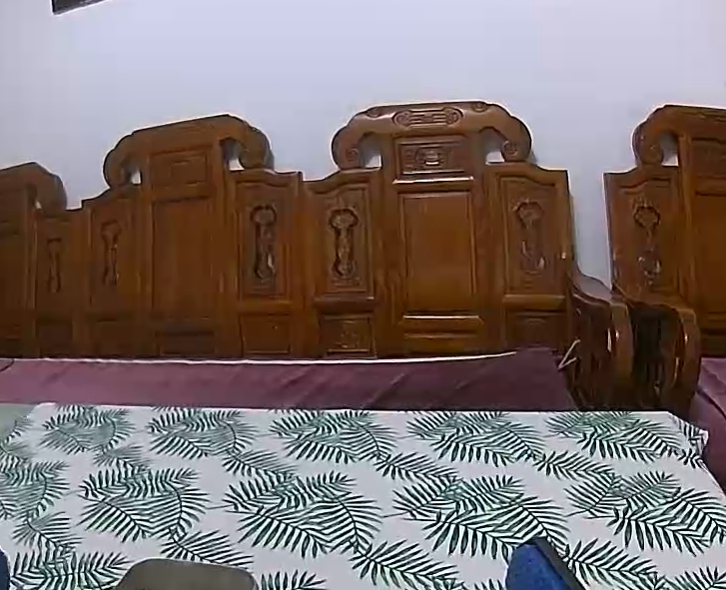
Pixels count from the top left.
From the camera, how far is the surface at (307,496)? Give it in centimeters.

71.6 centimeters

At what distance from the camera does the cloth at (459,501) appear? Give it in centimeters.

69.0 centimeters

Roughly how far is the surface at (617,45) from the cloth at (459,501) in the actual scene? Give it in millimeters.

1352 millimeters

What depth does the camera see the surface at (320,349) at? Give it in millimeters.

1620 millimeters

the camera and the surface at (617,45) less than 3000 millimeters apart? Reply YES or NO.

YES

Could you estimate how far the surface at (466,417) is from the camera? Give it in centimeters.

92.6 centimeters

